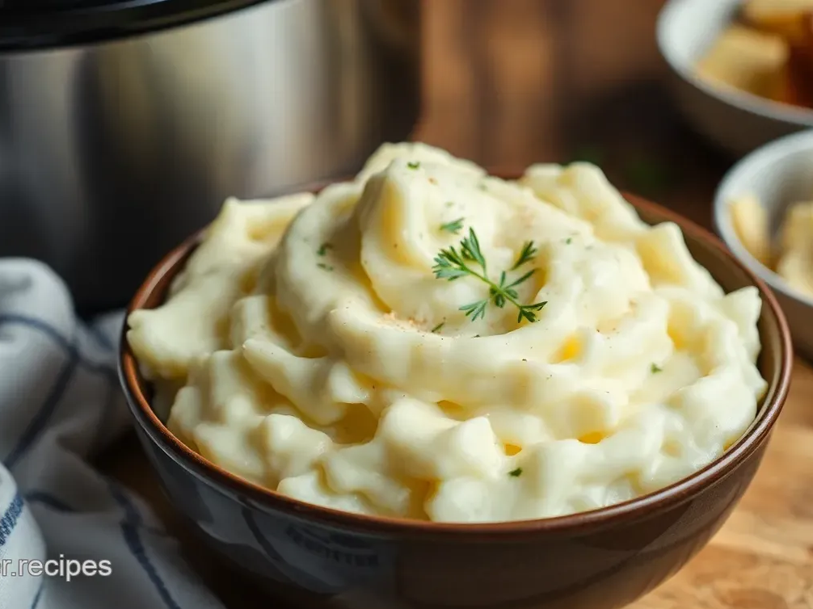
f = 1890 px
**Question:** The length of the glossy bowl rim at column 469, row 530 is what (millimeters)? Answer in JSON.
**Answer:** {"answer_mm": 150}

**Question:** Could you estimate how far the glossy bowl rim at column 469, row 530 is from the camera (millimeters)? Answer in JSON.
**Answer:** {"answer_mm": 424}

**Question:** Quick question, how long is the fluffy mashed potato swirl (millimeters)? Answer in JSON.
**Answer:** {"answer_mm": 155}

